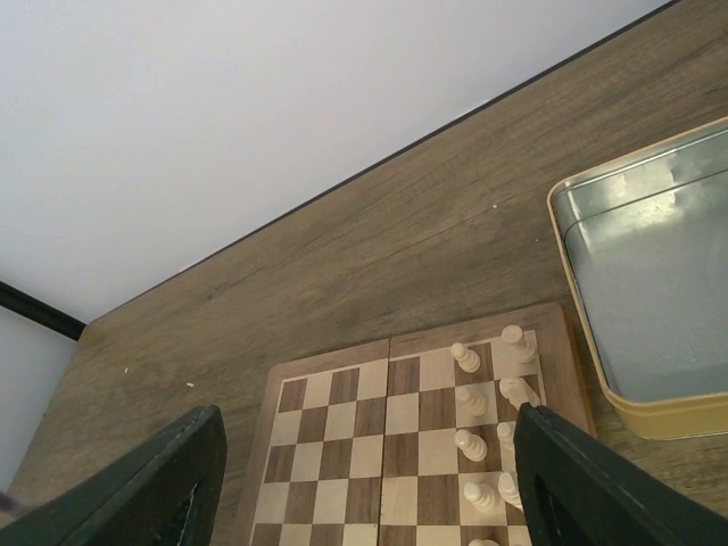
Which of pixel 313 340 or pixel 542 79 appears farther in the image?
pixel 542 79

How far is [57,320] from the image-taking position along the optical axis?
2.888 feet

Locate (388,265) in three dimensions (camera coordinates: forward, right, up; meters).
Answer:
(0.483, 0.029, 0.008)

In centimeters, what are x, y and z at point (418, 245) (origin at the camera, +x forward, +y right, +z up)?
(47.5, 6.0, 3.0)

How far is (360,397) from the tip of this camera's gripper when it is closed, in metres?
0.29

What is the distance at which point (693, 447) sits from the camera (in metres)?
0.25

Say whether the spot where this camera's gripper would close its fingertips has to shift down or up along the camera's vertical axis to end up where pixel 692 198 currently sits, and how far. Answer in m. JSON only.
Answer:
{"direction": "up", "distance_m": 0.091}

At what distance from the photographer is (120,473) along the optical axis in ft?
0.21

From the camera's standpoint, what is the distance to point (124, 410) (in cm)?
61.8

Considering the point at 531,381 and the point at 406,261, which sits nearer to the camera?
the point at 531,381

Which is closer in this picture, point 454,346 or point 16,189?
point 454,346

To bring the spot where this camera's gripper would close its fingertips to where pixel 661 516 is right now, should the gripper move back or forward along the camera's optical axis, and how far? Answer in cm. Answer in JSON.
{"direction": "back", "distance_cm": 4.3}

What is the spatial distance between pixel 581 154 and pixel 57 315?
3.154ft

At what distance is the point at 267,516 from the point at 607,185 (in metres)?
0.38

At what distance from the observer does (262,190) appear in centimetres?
67.7

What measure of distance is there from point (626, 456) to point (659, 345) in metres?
0.08

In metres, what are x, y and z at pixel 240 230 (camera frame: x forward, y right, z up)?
(0.735, -0.201, 0.070)

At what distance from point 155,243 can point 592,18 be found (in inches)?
27.96

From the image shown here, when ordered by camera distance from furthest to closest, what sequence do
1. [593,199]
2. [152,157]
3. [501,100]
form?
[152,157]
[501,100]
[593,199]

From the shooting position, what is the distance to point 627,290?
0.32 meters

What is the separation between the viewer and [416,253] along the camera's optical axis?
18.49 inches

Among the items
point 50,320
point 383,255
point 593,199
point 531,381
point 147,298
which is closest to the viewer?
point 531,381

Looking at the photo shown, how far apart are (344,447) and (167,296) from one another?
510 millimetres

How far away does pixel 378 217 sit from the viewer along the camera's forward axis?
0.54m

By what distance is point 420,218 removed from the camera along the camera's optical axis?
0.50 m

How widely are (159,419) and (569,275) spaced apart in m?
0.51

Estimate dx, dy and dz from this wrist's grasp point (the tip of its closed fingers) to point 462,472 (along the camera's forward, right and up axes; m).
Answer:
(0.197, 0.065, -0.098)
